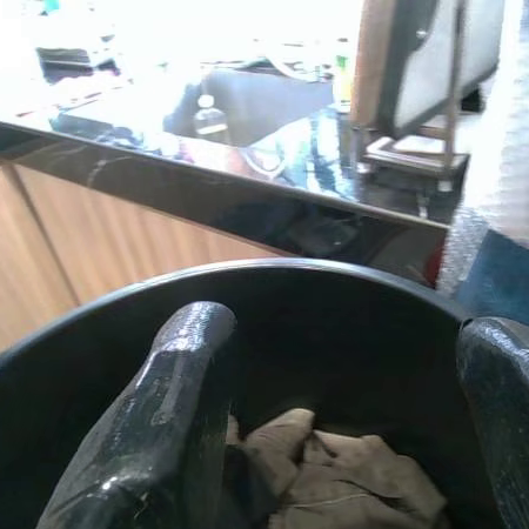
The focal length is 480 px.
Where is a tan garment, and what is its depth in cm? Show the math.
Location: (356, 499)
Opposite edges: (261, 469), (441, 512)
Size in pixels = sqrt((441 - 261)^2 + (512 - 469)^2) = 185 px
True size ≈ 12.6 cm
Depth = focal length * true size / size in pixels = 480 * 12.6 / 185 = 32.7 cm
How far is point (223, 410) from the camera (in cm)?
8.5
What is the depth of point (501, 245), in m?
0.34
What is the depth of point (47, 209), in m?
1.10
